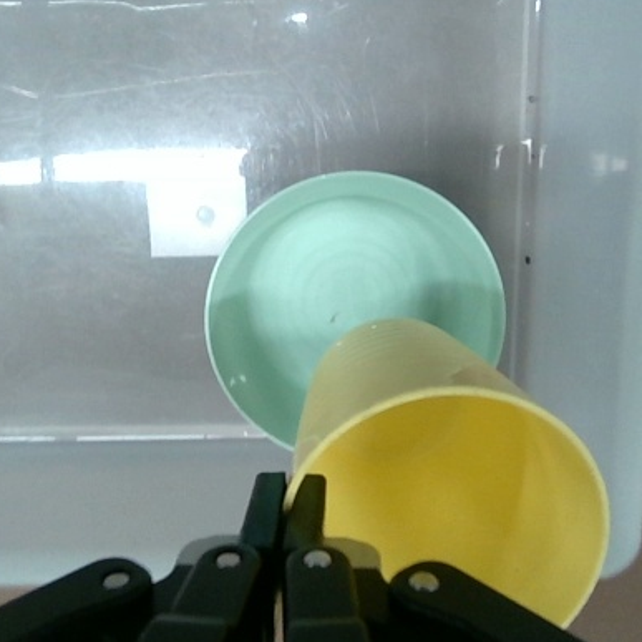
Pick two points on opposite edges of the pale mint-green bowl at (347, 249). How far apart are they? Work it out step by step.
Actual span ≈ 12.0 cm
Edges: (209, 349), (481, 239)
Apparent span = √((481 - 209)² + (349 - 239)²) = 293 px
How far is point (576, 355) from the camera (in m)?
0.261
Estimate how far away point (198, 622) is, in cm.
9.3
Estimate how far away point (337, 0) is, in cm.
27.7
